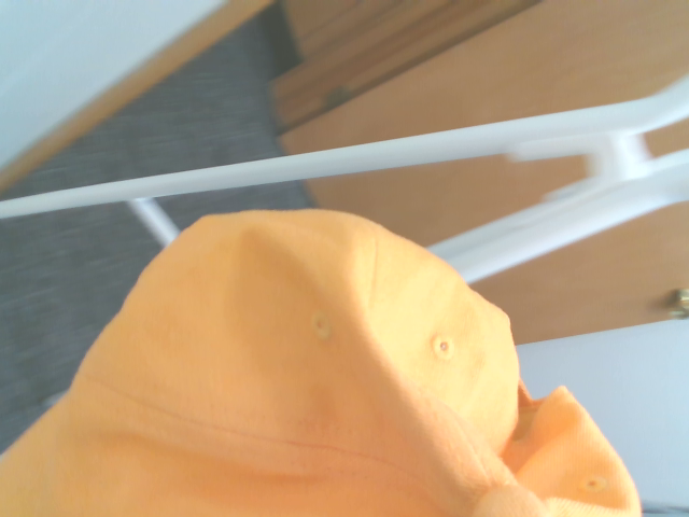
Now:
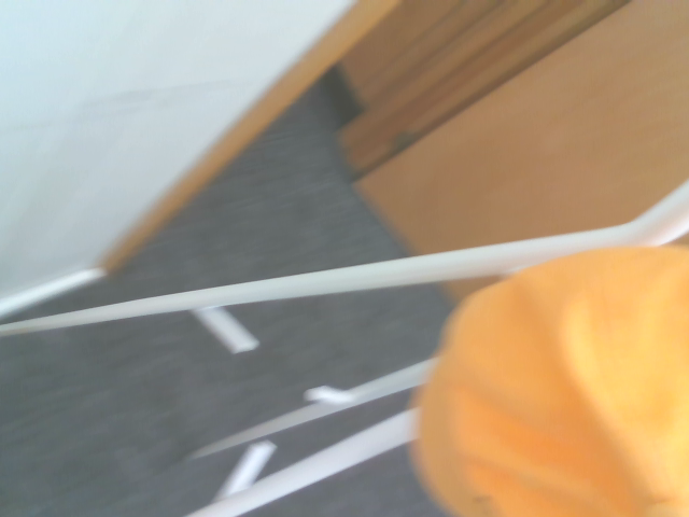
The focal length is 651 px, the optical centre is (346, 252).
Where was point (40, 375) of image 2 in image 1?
out of view
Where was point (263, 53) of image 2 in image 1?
out of view
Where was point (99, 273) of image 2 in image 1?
out of view
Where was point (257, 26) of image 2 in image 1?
out of view
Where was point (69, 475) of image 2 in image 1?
out of view
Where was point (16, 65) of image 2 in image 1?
out of view
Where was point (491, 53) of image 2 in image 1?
[437, 20]
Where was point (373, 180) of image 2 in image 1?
[301, 135]
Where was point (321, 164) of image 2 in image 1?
[251, 110]
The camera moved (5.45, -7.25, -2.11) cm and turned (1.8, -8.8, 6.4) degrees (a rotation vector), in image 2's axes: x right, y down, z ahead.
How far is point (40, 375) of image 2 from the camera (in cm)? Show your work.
Match in image 1: out of view, so can't triangulate
Depth ≈ 134.3 cm
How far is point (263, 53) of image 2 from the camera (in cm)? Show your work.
Match in image 1: out of view, so can't triangulate
Depth ≈ 69.1 cm
